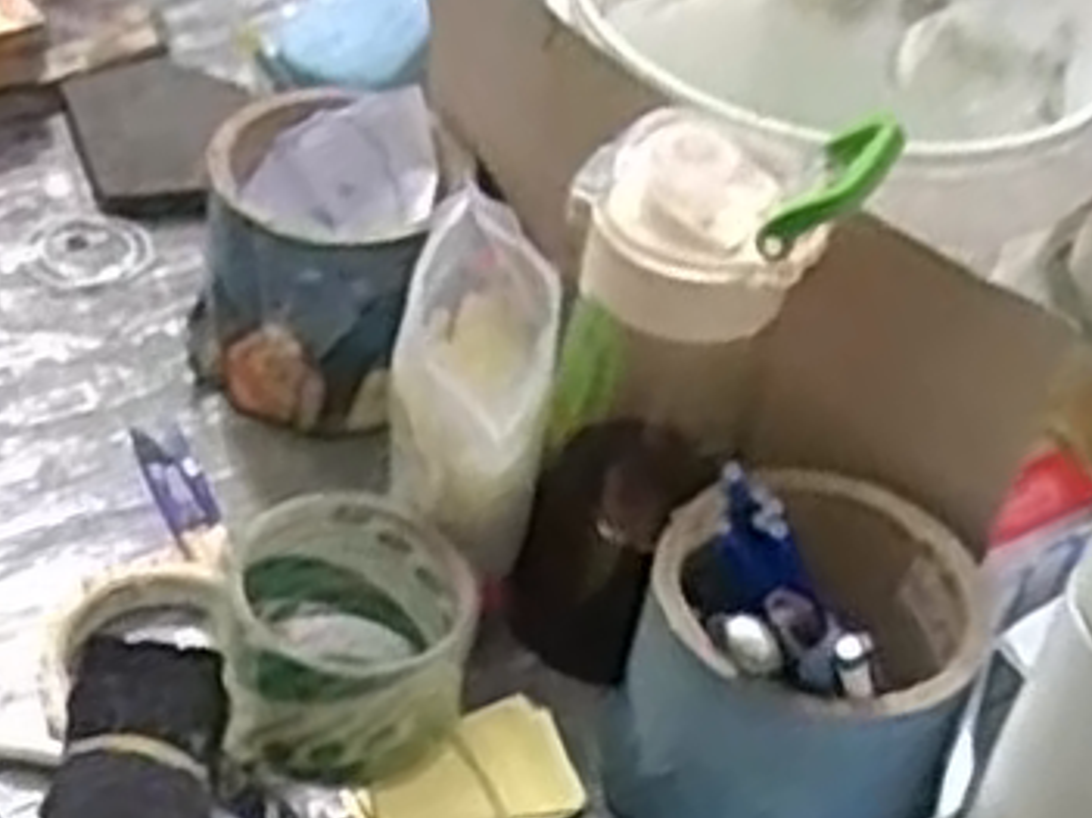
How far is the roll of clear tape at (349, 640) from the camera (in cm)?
69.3
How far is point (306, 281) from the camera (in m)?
0.793
